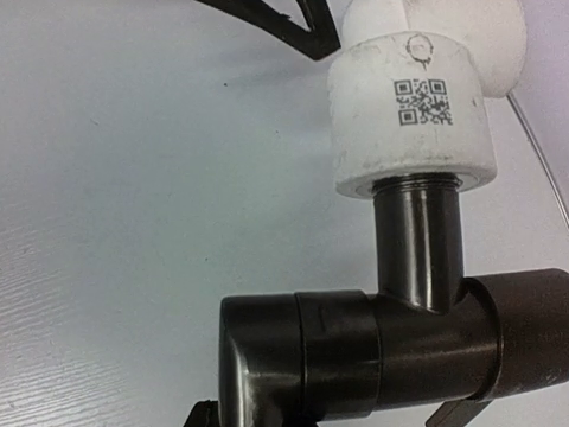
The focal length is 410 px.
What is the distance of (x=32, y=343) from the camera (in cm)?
23.6

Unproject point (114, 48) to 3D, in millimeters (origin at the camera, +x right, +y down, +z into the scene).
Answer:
(-151, -150, 325)

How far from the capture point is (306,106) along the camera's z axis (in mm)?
365

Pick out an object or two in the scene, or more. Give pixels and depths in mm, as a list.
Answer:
- white plastic fitting [416, 104]: 82 mm

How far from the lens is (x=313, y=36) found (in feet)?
0.618

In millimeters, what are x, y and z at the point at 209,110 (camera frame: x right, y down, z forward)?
(-63, -87, 333)

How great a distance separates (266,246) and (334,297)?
22.7cm

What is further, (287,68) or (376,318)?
(287,68)

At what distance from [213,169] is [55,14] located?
226mm

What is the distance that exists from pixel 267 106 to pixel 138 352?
22.9cm

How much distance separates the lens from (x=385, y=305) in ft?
0.275

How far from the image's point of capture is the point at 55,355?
0.782 ft

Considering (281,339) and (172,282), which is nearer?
(281,339)

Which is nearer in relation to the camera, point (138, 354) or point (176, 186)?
point (138, 354)

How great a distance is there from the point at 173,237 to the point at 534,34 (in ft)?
1.702

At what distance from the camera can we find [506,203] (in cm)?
41.3

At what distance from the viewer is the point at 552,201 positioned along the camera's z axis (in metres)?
0.446

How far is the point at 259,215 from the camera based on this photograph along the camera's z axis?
1.042ft
